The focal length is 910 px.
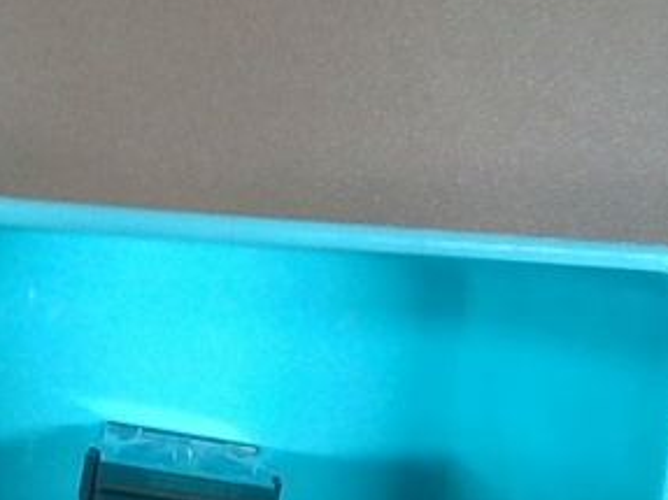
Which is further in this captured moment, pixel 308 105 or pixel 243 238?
pixel 308 105

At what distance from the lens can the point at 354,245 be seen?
0.12 metres

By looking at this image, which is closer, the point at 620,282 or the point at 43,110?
the point at 620,282

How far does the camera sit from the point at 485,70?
18.8 centimetres

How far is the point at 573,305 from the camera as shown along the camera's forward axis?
0.492 feet

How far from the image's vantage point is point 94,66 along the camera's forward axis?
0.17m

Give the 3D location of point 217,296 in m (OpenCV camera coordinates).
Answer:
(-0.024, 0.009, 0.180)

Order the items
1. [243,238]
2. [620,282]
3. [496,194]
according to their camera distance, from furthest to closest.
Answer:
[496,194] → [620,282] → [243,238]

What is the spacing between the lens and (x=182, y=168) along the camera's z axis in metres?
0.18

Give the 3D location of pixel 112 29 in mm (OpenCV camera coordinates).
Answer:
(-42, -42, 172)

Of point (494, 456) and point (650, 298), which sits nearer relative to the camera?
point (650, 298)

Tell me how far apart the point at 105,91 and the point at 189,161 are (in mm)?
21

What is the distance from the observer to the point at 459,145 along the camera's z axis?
7.43 inches

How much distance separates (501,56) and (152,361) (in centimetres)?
9.4

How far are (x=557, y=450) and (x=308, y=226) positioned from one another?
6.6 centimetres

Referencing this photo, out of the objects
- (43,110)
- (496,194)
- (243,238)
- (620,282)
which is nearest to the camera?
(243,238)

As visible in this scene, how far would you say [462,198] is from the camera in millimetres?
190

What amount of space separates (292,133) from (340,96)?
1.2 centimetres

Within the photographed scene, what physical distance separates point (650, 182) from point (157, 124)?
0.10 m

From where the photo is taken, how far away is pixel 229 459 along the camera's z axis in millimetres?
173

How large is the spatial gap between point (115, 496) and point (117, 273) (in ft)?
0.16

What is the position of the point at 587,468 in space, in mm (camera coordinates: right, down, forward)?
(39, 34, 143)

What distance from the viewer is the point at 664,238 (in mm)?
201
